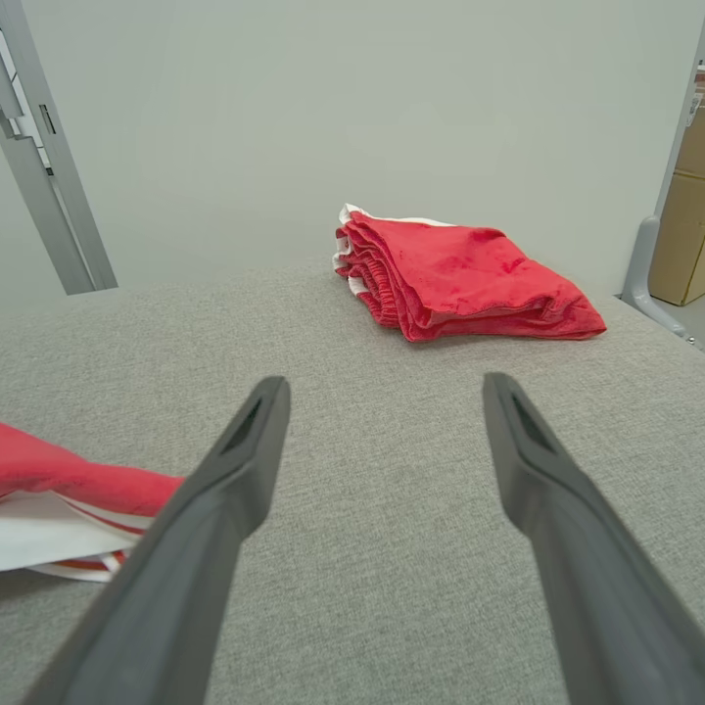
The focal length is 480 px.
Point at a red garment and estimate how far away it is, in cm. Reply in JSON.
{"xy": [444, 280], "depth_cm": 33.2}
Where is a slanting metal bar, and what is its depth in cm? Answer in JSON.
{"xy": [13, 27], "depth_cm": 54.4}
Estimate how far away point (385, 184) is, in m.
0.751
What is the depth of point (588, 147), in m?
0.804
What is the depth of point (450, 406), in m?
0.280
